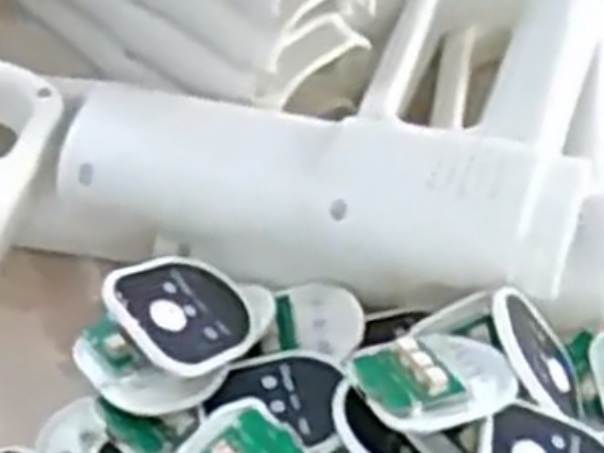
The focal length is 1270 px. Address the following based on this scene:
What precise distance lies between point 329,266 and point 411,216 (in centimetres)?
4.0

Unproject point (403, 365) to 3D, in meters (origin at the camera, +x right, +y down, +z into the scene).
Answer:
(0.036, 0.049, 0.444)

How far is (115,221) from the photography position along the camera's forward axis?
530 mm

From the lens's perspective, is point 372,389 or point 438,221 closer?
point 372,389

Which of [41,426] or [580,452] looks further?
[41,426]

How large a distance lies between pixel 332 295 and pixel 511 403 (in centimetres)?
9.6

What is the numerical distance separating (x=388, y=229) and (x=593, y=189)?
3.63 inches

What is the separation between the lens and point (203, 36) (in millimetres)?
550

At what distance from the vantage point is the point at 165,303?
461mm

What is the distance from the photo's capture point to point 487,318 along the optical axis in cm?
47.6

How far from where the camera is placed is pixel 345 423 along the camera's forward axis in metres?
0.443

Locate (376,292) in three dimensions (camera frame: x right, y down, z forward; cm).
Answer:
(3.0, 2.6, 50.7)

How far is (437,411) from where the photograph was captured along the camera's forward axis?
16.87 inches

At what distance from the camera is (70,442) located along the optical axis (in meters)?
0.476

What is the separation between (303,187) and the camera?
49.8 cm

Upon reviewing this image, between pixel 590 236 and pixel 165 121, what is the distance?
0.181 m

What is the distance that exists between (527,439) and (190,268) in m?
0.142

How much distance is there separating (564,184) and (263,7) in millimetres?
138

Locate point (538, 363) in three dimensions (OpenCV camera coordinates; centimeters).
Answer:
(8.7, 5.0, 46.5)

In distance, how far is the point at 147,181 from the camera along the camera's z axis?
1.715 feet
